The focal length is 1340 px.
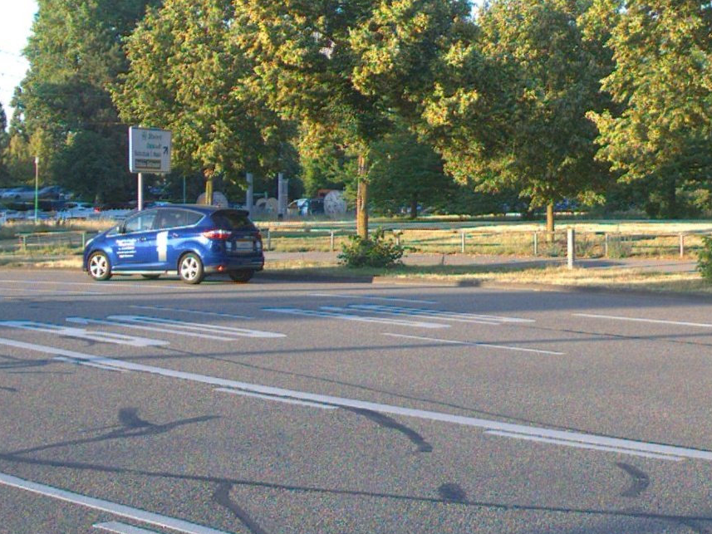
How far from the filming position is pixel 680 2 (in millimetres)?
23922

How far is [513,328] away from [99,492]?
10807mm

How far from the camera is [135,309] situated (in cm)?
2093

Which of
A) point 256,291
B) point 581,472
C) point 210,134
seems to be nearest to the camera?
point 581,472

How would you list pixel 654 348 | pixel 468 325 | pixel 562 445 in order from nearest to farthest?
pixel 562 445, pixel 654 348, pixel 468 325

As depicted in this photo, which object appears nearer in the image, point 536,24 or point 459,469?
point 459,469

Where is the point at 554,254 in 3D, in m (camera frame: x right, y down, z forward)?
(5.47, -0.33, 36.65)

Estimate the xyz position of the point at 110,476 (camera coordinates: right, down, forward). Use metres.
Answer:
(-1.39, 1.13, 7.81)

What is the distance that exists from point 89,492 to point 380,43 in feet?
80.1

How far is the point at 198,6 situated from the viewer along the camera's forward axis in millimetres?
43851

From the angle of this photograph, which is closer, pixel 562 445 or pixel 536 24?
pixel 562 445

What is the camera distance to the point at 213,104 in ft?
143

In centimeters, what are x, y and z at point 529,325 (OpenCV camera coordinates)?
(236, 76, 1819)

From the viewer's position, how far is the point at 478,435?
30.3 feet

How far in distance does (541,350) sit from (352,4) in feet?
67.7

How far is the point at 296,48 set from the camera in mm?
30124

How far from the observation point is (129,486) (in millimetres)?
7584

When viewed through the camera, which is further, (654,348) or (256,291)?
(256,291)

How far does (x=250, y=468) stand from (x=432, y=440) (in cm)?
153

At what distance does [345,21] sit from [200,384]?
21270 mm

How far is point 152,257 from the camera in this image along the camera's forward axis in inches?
1140

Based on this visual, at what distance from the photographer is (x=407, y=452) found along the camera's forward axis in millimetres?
8618

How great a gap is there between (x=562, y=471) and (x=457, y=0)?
84.3ft
